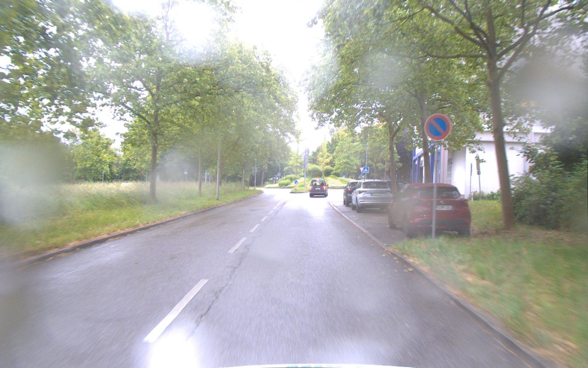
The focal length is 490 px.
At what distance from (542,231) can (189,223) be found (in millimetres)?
11908

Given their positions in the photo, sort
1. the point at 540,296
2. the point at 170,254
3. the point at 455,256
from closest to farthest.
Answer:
the point at 540,296, the point at 455,256, the point at 170,254

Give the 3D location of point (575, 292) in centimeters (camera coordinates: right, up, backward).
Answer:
(332, -127, -593)

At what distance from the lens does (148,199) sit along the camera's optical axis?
1006 inches

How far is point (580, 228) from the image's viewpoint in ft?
50.6

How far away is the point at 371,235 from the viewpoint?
14.0 m

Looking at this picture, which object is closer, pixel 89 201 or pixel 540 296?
pixel 540 296

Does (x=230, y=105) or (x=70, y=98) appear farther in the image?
(x=230, y=105)

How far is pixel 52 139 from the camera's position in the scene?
706 inches

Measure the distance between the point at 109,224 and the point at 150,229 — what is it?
1448 mm

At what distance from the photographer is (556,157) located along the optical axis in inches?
812

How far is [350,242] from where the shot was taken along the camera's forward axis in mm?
12413

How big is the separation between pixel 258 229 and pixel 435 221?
6.45 meters

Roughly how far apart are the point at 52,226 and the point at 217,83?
14.2 m

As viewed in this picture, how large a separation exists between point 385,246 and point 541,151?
14.7 metres

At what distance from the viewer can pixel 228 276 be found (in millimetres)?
8071

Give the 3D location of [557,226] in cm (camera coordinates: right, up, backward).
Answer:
(865, -145, -1656)

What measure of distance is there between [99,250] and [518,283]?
8704 millimetres

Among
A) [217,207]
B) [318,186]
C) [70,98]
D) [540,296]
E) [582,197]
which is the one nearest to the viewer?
[540,296]

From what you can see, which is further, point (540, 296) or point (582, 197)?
point (582, 197)

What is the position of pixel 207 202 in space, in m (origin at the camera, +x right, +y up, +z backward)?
(-5.53, -1.25, -29.83)

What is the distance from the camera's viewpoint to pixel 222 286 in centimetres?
726

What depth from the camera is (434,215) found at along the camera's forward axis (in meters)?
13.1
